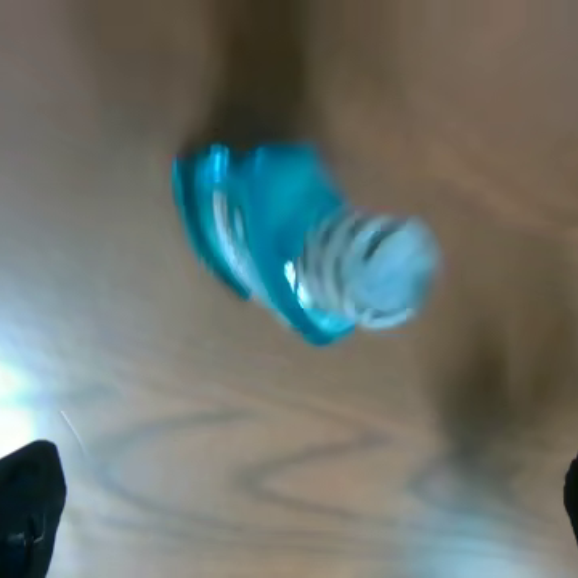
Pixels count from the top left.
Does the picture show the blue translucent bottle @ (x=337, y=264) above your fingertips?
Yes.
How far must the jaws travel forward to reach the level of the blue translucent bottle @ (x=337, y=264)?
10.3cm.
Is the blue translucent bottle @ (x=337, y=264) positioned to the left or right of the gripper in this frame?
Right.
